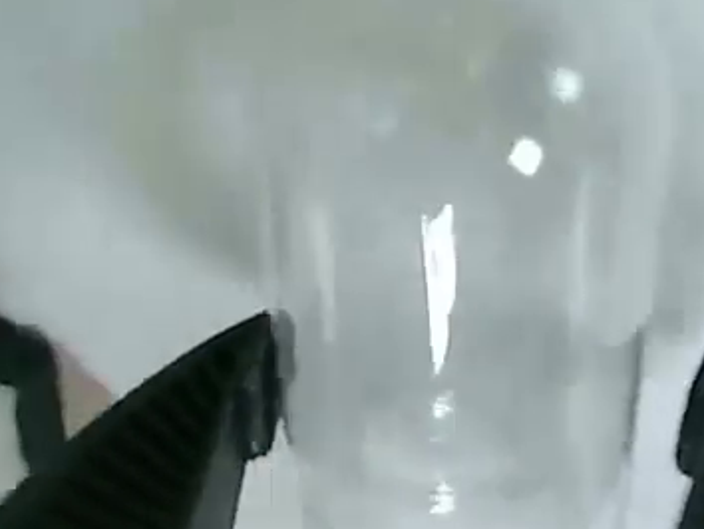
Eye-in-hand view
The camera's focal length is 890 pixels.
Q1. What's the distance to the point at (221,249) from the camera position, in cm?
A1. ~15.8 centimetres

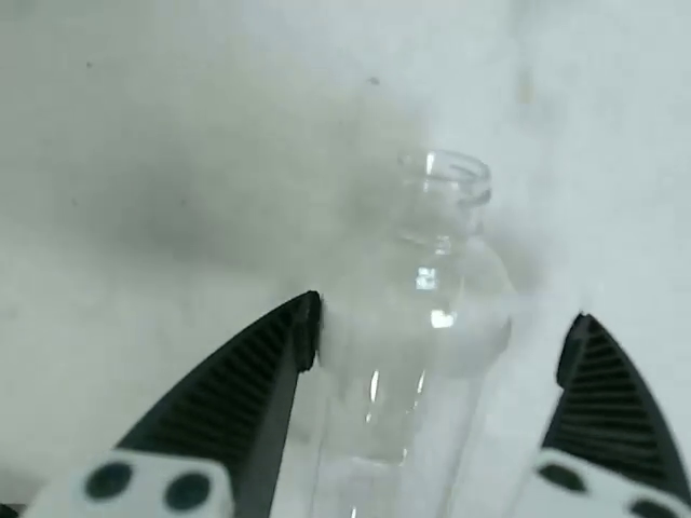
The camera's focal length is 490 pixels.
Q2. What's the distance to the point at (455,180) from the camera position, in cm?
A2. ~13.3 centimetres

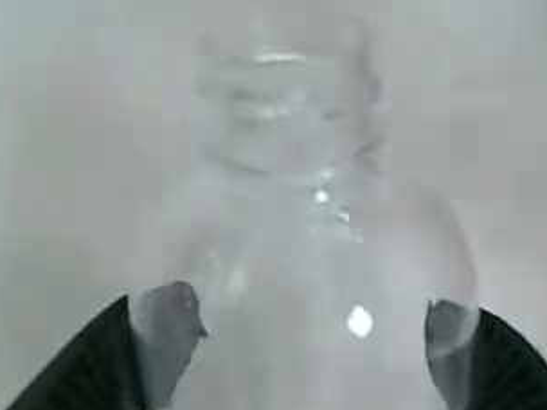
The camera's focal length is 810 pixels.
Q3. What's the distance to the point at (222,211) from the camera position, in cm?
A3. ~16.0 centimetres

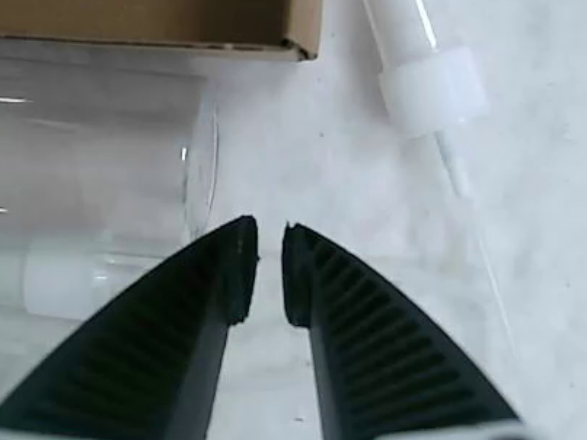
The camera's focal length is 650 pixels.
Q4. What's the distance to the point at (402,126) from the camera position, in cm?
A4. ~16.9 centimetres

